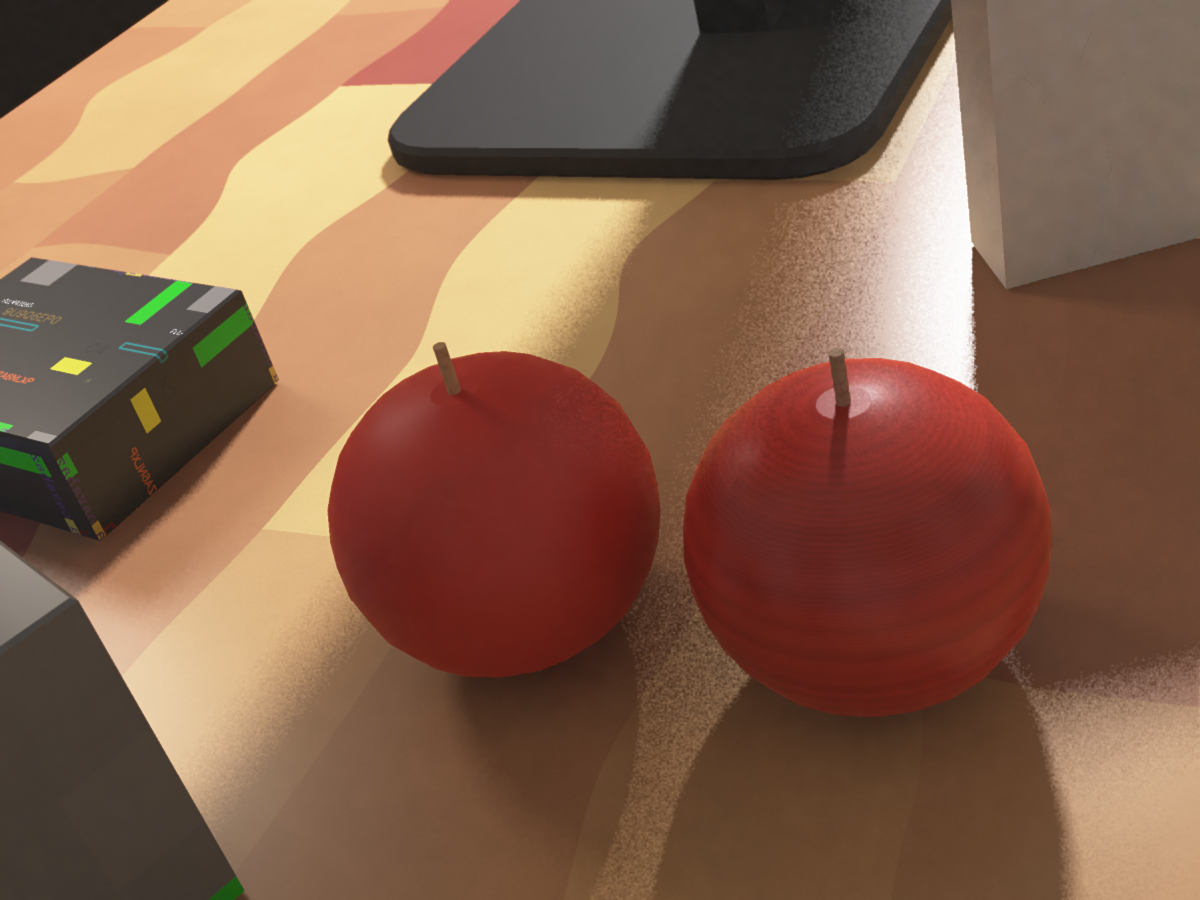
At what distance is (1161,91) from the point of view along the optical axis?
348 mm

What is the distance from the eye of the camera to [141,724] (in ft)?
0.811

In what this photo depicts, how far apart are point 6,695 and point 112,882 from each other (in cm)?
4.4

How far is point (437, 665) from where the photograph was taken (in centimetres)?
28.7

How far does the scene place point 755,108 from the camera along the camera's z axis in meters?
0.462

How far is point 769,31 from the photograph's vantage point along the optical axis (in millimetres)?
506

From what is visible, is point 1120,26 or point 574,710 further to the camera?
point 1120,26

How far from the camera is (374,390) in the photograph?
401 mm

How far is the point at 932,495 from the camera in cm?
24.1

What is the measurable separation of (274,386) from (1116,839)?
253mm

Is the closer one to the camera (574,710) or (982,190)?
(574,710)

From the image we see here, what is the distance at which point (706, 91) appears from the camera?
0.479m

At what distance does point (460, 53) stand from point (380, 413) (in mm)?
326

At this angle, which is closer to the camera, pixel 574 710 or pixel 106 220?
pixel 574 710

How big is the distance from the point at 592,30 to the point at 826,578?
1.135ft

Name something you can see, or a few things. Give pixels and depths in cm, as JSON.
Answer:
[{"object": "box", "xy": [114, 387], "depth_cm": 36.9}]

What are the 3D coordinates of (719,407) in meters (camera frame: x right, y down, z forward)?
(0.028, -0.010, 0.361)

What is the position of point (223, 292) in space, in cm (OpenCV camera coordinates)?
(-9.8, -4.1, 39.7)
